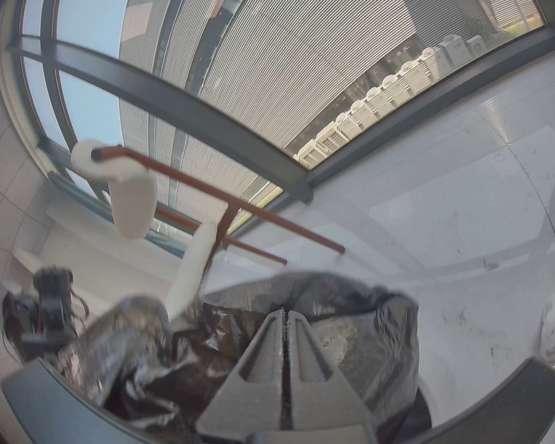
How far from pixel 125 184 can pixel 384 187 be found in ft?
2.188

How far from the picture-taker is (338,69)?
1.362 ft

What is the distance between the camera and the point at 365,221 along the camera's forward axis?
0.493m

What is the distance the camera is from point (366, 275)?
0.413 metres

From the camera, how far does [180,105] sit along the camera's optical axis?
1.885 ft

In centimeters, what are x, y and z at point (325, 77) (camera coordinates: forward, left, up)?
(45.0, -14.3, 45.2)

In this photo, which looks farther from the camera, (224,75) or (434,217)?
(224,75)

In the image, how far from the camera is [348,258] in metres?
0.493

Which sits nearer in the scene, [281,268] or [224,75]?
[224,75]

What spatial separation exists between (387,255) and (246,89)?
26.94 inches

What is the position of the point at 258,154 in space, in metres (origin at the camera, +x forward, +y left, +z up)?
(0.719, 0.082, 0.283)

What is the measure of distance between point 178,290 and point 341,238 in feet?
1.561

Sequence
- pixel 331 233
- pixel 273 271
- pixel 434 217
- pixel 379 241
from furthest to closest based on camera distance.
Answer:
pixel 273 271 > pixel 331 233 > pixel 379 241 > pixel 434 217

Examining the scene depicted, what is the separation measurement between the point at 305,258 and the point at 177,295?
493 millimetres

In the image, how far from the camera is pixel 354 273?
0.453m

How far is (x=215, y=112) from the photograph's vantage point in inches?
25.37

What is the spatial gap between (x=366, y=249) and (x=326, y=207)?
0.290 m

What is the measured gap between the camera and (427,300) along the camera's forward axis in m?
0.257

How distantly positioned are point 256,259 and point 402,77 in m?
1.079

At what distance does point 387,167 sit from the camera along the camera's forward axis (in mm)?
492

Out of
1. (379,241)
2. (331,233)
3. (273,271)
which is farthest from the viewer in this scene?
(273,271)

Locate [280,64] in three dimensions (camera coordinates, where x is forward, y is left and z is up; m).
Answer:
(0.438, -0.003, 0.485)
